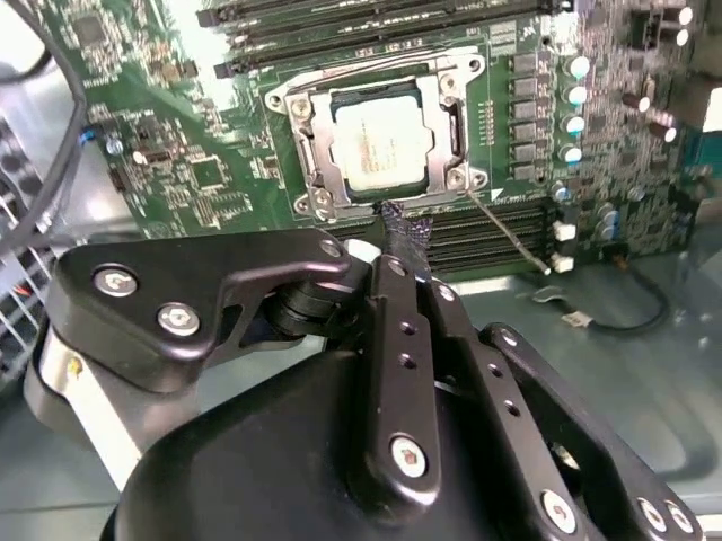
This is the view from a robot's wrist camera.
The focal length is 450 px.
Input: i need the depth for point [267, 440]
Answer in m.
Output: It's 0.063 meters away.
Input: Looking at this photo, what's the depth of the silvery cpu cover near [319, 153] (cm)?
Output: Estimated at 22.0 centimeters.
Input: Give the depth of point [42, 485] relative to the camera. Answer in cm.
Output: Close to 19.7 centimeters.
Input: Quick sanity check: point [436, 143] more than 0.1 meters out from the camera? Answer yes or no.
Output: Yes.
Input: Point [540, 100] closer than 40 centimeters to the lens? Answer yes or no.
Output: Yes.
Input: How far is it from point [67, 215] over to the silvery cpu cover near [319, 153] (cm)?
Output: approx 16.4 centimeters
